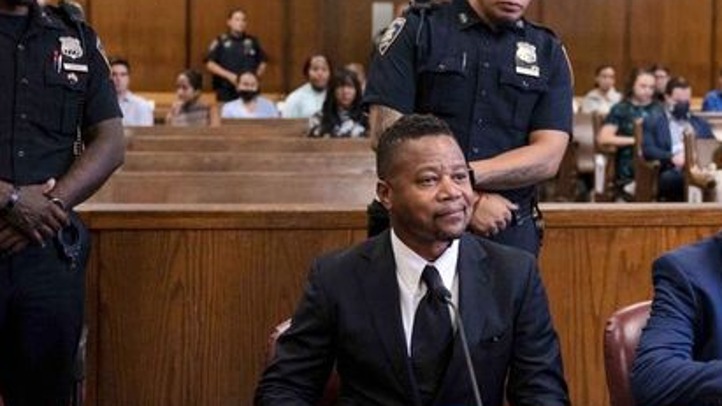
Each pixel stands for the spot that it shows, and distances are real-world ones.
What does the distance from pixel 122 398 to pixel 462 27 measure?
1.59m

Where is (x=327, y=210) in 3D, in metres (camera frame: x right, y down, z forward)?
(-0.10, 0.02, 4.09)

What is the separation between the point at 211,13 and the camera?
13.8 m

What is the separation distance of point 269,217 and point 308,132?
5.16 meters

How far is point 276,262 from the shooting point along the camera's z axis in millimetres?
4090

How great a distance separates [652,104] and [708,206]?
6.21m

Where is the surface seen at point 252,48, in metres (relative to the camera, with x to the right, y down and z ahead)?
(-1.09, -1.55, 13.35)

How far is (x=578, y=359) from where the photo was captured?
426 cm

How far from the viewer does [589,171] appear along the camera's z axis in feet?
36.2

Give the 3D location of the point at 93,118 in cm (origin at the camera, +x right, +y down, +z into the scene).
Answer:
(-68, -22, 343)

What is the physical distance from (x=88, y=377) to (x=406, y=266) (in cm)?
175

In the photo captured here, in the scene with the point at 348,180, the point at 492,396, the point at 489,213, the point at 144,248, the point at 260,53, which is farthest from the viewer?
the point at 260,53

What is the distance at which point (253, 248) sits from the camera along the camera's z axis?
13.4ft

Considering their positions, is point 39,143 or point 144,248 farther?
point 144,248

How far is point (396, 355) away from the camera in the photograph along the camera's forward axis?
100 inches

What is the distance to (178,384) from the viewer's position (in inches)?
161

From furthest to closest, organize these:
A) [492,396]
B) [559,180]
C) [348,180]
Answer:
1. [559,180]
2. [348,180]
3. [492,396]

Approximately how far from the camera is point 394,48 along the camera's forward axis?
3.42 m

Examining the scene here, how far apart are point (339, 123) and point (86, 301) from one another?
5.29m

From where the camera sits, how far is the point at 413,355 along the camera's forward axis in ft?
8.39

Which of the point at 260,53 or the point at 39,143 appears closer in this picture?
the point at 39,143

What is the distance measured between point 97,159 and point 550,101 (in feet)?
3.87

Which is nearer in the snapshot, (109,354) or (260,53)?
(109,354)
